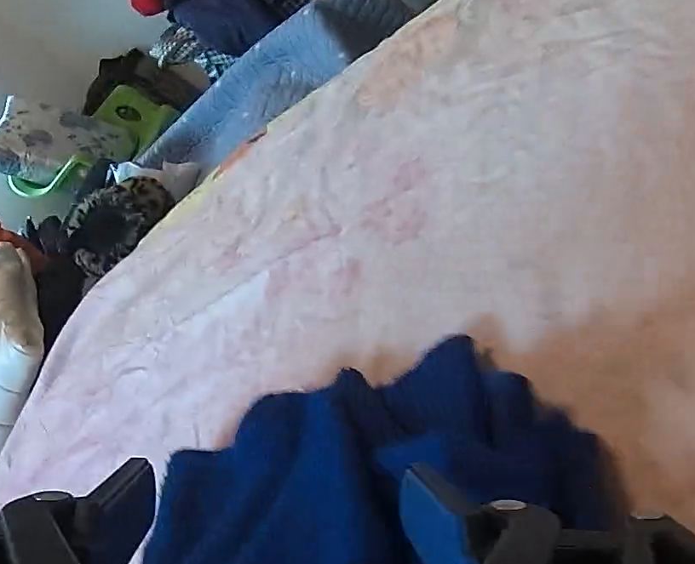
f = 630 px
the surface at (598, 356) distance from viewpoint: 19.8 cm
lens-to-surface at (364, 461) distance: 19.9 cm
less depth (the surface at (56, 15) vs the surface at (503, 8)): The surface at (503, 8)
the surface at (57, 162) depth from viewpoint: 206.7 cm
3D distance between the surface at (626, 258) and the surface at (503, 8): 22.9 cm
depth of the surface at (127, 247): 72.5 cm
